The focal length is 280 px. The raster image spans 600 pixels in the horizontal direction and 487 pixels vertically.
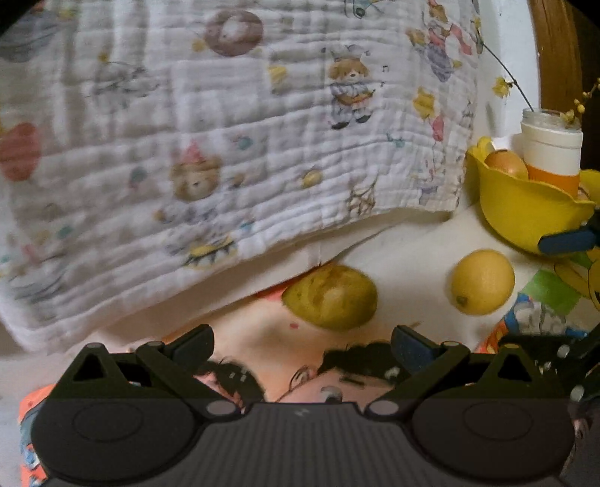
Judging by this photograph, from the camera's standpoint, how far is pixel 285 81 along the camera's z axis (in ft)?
0.483

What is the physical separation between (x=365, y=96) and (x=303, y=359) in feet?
0.670

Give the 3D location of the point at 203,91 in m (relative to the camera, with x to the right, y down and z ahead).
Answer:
(-0.055, -0.093, 0.126)

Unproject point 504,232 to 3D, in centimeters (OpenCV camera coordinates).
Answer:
(23.5, -3.2, 26.1)

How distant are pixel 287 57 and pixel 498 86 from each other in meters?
0.292

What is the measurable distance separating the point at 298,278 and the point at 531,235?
0.844ft

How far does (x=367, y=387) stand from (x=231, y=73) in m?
0.218

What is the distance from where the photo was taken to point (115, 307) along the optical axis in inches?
4.75

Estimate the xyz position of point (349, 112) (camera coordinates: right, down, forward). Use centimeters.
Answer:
(3.3, -10.6, 17.7)

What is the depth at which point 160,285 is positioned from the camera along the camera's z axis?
5.59 inches

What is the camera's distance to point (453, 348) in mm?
92

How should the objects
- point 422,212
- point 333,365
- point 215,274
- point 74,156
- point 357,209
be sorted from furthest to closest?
point 422,212
point 357,209
point 333,365
point 215,274
point 74,156

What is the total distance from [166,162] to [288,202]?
85 mm

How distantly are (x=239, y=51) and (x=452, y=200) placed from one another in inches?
10.68

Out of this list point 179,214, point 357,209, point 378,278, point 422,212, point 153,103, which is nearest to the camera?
point 153,103

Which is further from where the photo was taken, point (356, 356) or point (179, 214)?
point (356, 356)

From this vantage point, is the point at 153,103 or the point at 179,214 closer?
the point at 153,103

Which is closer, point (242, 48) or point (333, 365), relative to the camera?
point (242, 48)

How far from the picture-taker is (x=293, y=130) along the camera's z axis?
0.166 metres

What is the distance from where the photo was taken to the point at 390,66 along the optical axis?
17.0cm

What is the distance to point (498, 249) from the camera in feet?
0.886

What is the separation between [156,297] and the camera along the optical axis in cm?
14.1

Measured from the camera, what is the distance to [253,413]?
0.185ft
